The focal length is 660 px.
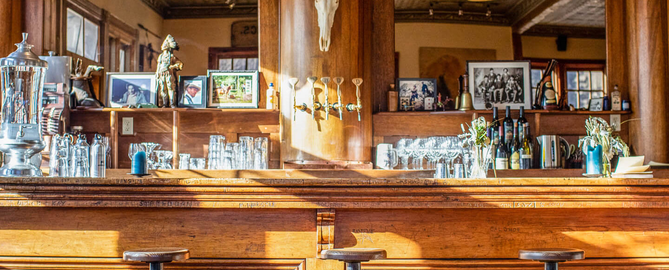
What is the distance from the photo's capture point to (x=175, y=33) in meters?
4.93

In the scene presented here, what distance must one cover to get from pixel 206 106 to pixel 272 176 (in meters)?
0.79

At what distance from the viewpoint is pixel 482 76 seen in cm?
484

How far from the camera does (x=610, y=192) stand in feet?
8.11

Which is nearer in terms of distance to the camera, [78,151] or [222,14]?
[78,151]

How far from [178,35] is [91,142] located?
1.01m

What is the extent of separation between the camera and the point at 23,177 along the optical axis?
2498mm

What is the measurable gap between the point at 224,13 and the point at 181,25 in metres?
0.33

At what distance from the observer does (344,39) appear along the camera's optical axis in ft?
14.9

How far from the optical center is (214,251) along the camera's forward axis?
250 cm

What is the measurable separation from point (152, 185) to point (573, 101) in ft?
11.5

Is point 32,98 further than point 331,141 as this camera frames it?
No

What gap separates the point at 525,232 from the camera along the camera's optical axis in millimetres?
2514

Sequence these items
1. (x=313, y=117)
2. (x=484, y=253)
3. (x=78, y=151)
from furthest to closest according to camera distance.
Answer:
(x=313, y=117) → (x=78, y=151) → (x=484, y=253)

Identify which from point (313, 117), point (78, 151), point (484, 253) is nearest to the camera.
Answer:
point (484, 253)

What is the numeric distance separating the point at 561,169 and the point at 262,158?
2076 mm

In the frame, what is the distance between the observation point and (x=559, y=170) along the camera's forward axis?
15.0 feet

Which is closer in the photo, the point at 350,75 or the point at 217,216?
the point at 217,216

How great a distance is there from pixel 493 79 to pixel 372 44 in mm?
928

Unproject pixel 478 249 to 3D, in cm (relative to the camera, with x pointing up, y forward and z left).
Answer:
(-44, 251, -55)

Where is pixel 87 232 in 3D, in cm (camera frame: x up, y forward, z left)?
(-37, 252, 95)

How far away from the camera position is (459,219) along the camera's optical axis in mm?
2512

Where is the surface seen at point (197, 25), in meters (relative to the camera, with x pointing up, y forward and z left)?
(0.82, 4.95, 1.03)
